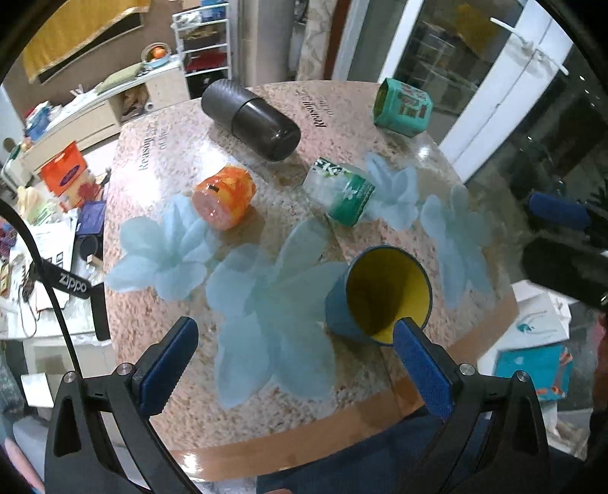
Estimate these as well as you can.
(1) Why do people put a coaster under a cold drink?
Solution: It catches the water that forms on the outside of the glass, so the surface below doesn't get marked.
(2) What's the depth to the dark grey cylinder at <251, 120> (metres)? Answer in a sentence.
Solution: The picture puts the dark grey cylinder at <251, 120> at a depth of 0.281 m.
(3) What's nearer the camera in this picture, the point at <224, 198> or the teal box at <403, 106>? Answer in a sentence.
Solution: Out of the point at <224, 198> and the teal box at <403, 106>, closest to the camera is the point at <224, 198>.
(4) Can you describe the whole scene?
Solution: A gripper with blue pads reaches over a speckled table decorated with pale blue flower shapes, where a handful of cups and other containers are spread out. Around it is a cluttered room, with a counter and a wheeled shelf at the back left and white-framed glass doors at the right.
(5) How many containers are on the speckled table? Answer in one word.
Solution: Five
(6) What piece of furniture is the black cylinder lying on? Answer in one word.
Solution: Table
